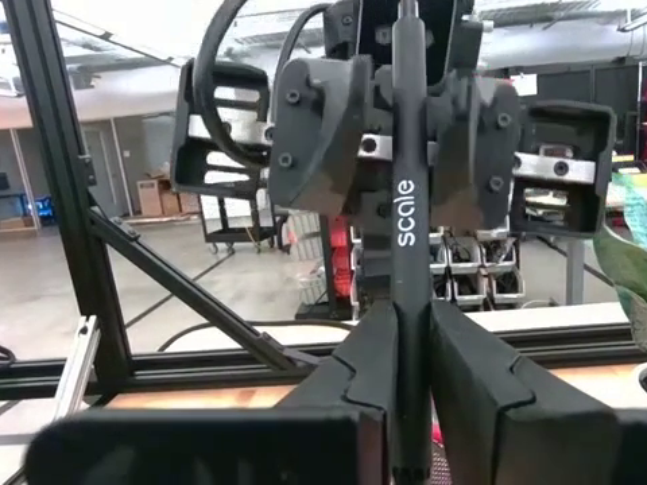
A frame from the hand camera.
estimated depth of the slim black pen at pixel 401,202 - 11.6 centimetres.
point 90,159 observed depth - 53.3 centimetres.
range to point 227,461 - 3.7 centimetres.
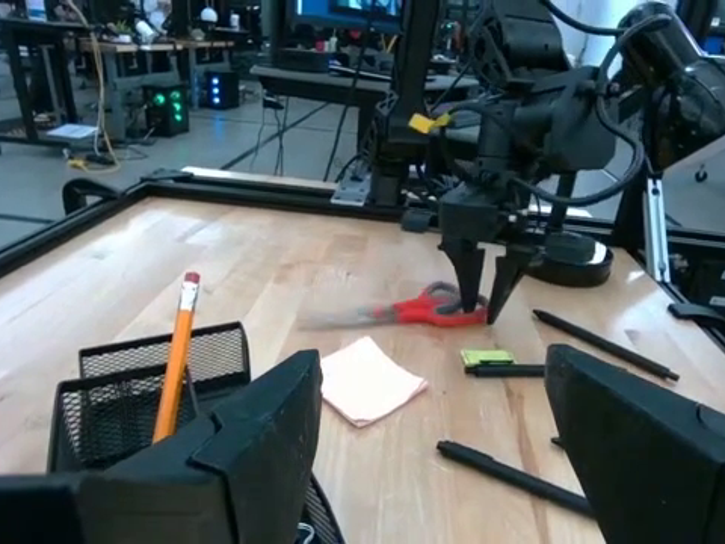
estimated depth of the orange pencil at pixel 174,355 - 22.9 centimetres.
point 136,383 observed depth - 23.4 centimetres.
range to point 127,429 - 24.0 centimetres.
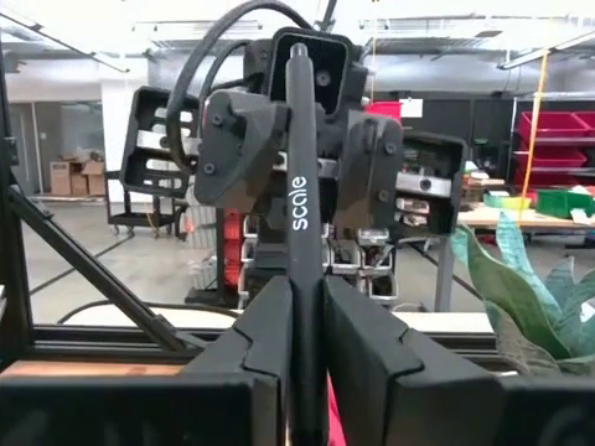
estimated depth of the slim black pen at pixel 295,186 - 12.3 centimetres.
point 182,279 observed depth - 315.9 centimetres.
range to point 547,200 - 224.9 centimetres.
